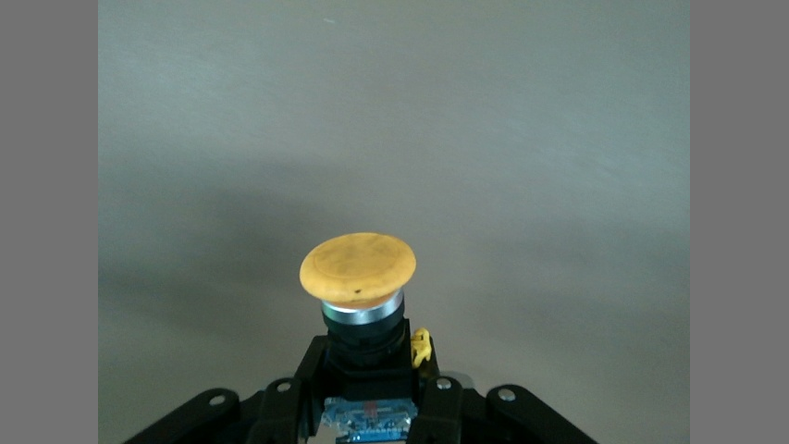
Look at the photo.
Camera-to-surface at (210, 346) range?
approximately 351 millimeters
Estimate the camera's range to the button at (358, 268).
approximately 122 millimeters
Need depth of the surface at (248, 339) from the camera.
approximately 348 millimeters
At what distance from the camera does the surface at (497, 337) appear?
approximately 340 millimeters
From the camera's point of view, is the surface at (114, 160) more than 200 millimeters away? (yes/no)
yes
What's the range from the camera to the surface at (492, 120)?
approximately 303 millimeters
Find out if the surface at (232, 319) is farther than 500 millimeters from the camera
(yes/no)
no
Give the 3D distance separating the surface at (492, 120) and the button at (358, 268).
approximately 229 millimeters
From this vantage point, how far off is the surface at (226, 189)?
approximately 321 millimeters
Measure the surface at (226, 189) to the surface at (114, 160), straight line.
approximately 105 millimeters
